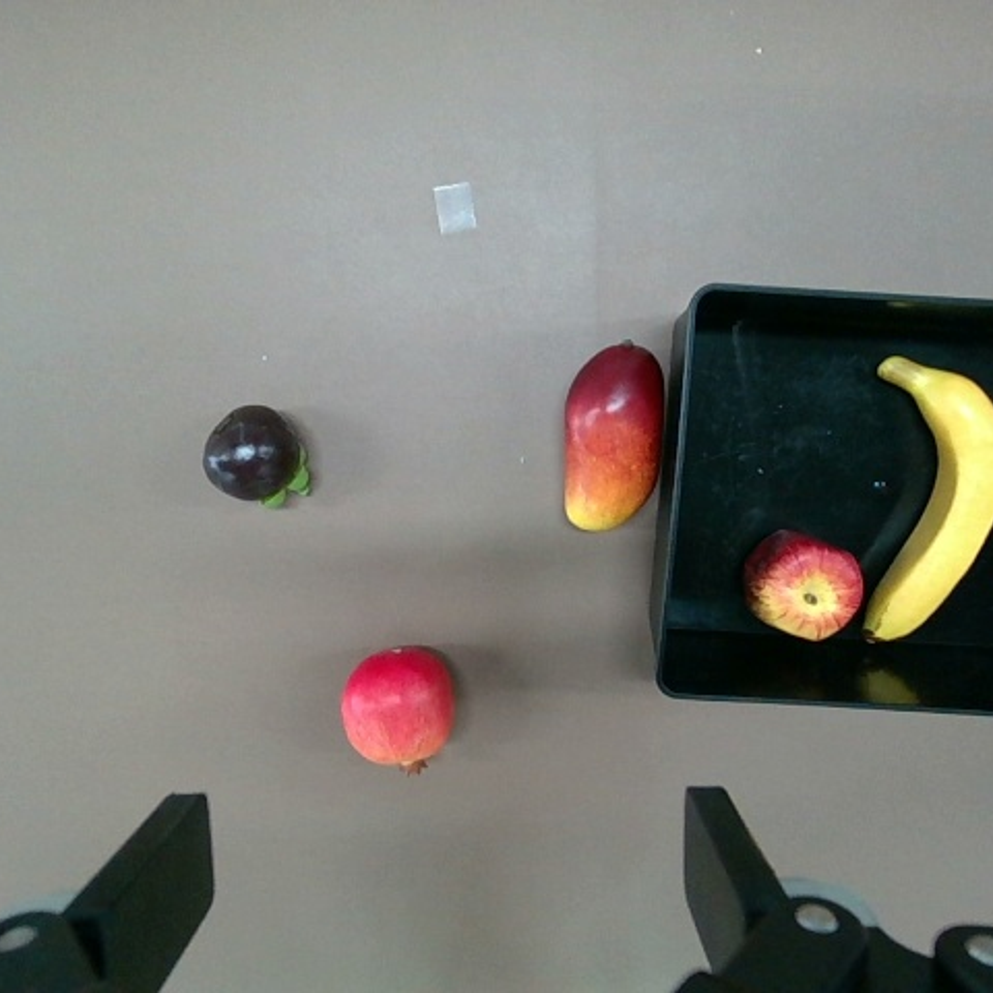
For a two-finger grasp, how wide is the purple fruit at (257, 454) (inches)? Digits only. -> 2.6
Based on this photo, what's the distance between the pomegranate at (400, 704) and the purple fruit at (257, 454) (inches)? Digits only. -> 7.3
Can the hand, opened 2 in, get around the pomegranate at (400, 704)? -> no
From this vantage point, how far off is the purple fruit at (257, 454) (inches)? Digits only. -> 20.0
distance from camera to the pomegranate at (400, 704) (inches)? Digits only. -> 20.6
